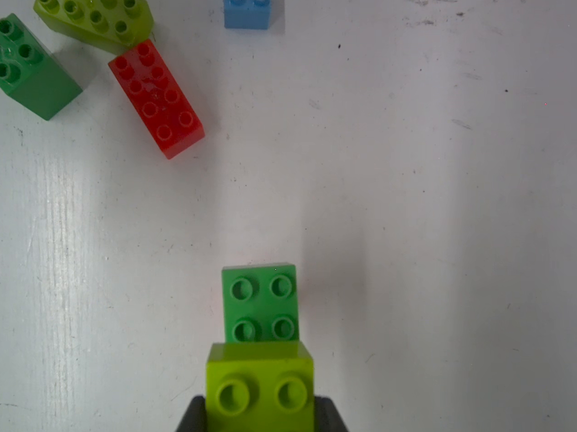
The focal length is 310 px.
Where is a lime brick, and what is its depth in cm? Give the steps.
Location: (259, 376)
Opposite edges: (207, 428), (314, 428)
Size in pixels = 314 − 207 = 107 px
Real size ≈ 2.9 cm
Depth = focal length × real size / size in pixels = 310 × 2.9 / 107 = 8.4 cm
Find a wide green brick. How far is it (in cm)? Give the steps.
Location: (19, 64)
Opposite edges: (2, 88), (45, 50)
Size in pixels = √((45 − 2)² + (88 − 50)²) = 57 px
Real size ≈ 3.2 cm
Depth = focal length × real size / size in pixels = 310 × 3.2 / 57 = 17.4 cm
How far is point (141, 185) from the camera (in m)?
0.218
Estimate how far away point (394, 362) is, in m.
0.237
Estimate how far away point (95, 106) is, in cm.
21.5
